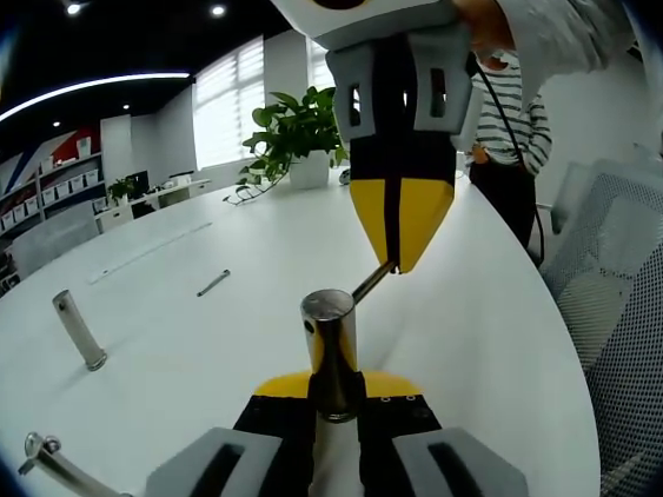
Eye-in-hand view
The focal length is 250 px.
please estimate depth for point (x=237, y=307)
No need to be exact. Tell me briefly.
In this image, the depth of point (x=237, y=307) is roughly 0.20 meters.
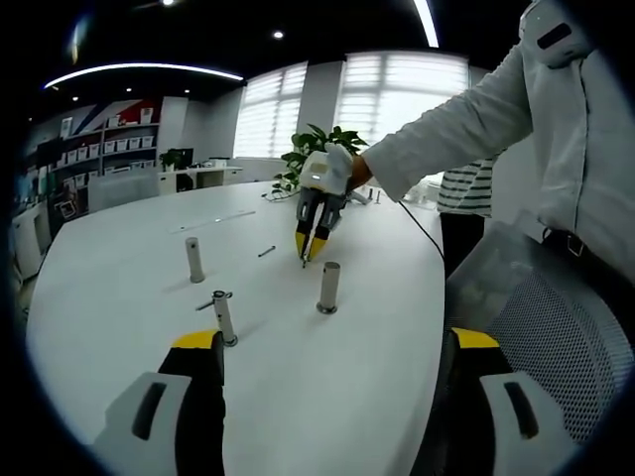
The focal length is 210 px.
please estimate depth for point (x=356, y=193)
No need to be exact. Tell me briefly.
In this image, the depth of point (x=356, y=193) is roughly 1.01 meters.
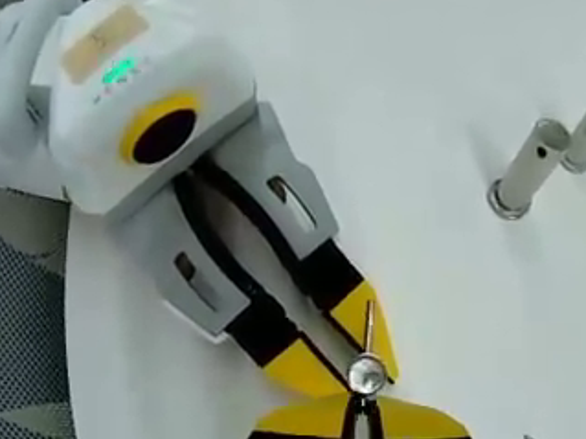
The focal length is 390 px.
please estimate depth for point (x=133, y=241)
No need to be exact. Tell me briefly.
In this image, the depth of point (x=133, y=241) is roughly 0.15 meters.
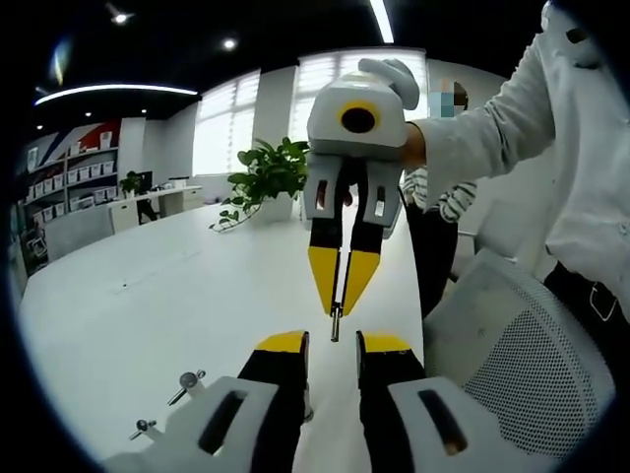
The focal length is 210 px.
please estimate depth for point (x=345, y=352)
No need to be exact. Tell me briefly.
In this image, the depth of point (x=345, y=352) is roughly 0.25 meters.
